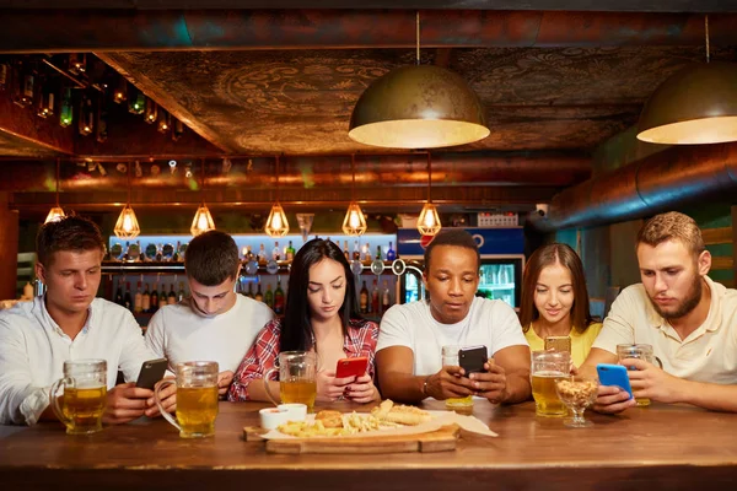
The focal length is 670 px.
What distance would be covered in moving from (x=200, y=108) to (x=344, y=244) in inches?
162

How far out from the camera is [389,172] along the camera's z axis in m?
7.82

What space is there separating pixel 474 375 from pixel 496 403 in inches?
11.6

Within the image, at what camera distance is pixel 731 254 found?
5.48 metres

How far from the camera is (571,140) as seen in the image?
289 inches

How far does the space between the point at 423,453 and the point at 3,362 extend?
5.22 ft

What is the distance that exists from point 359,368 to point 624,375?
88 centimetres

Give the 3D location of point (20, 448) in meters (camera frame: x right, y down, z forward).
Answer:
(-0.94, 0.55, 1.80)

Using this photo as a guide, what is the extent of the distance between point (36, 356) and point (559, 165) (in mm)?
6351

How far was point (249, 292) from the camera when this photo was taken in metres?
9.37

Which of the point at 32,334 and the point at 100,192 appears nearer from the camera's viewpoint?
the point at 32,334

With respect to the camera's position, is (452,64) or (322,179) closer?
(452,64)

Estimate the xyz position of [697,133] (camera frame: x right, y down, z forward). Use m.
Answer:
(1.45, -0.50, 2.94)

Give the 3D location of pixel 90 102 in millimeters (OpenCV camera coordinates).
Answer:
(-2796, -1438, 6684)

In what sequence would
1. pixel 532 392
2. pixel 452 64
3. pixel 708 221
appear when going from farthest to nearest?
1. pixel 708 221
2. pixel 452 64
3. pixel 532 392

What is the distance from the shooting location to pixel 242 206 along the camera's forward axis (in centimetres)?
887

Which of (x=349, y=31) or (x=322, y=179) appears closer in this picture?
(x=349, y=31)

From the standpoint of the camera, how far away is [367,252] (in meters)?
9.16

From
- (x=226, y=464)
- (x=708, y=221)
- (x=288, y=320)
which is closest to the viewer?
(x=226, y=464)

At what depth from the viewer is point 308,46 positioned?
3199mm

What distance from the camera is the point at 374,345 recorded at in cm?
294

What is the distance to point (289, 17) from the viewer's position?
10.2 feet

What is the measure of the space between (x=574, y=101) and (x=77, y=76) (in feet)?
13.7
